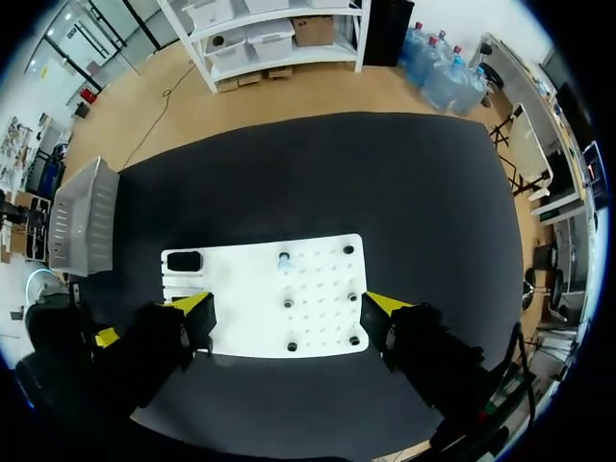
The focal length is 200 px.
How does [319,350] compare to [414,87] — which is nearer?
[319,350]

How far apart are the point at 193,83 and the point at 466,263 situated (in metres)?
2.137

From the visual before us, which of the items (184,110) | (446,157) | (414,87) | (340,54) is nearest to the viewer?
(446,157)

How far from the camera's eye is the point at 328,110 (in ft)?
3.770

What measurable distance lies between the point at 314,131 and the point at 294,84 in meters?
1.267

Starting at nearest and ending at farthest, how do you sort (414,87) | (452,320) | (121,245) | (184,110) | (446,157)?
1. (452,320)
2. (446,157)
3. (121,245)
4. (414,87)
5. (184,110)

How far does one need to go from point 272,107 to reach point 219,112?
0.401 m

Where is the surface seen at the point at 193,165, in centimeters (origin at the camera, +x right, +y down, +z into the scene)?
(-17.2, -10.1, 30.5)

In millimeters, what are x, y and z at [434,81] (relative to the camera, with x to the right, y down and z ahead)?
(936, -968, 867)

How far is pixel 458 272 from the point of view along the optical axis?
23.2 cm

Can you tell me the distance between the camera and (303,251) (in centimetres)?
25.4

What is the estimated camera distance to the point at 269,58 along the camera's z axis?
1.048 meters

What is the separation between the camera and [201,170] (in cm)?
30.1

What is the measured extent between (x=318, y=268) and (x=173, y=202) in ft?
0.829

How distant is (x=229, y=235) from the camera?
10.85 inches

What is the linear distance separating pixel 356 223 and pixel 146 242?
0.344m

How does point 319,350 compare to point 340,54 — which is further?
point 340,54

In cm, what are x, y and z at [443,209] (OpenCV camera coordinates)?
(22.5, -2.3, 25.1)

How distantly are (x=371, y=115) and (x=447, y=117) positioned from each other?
178 millimetres

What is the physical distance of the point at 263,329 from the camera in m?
0.239

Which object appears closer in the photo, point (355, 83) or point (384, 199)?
point (384, 199)

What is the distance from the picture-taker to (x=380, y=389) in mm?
211

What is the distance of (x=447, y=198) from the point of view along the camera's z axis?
253 millimetres
